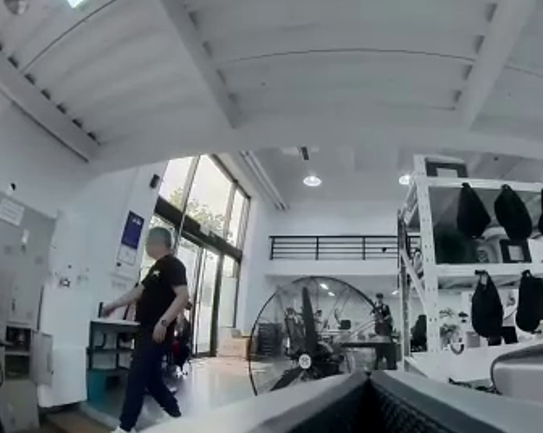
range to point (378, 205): 633.0 centimeters.
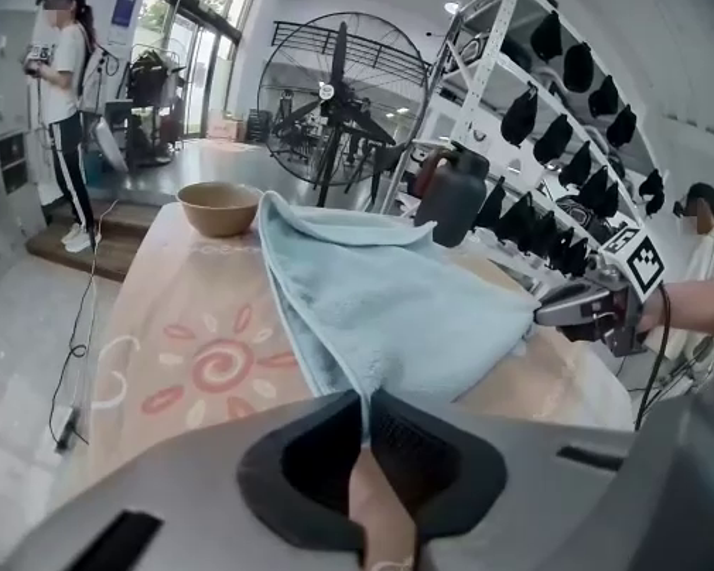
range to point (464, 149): 38.2 centimeters.
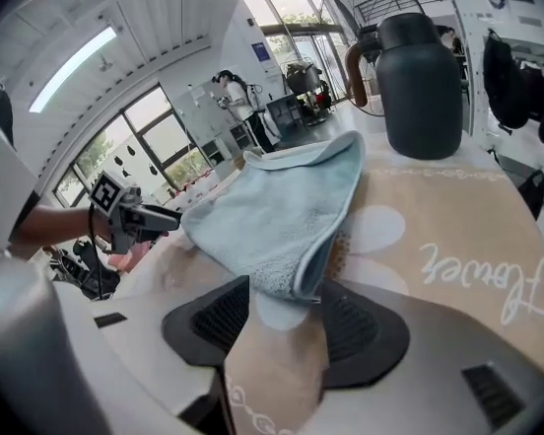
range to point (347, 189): 16.0 centimeters.
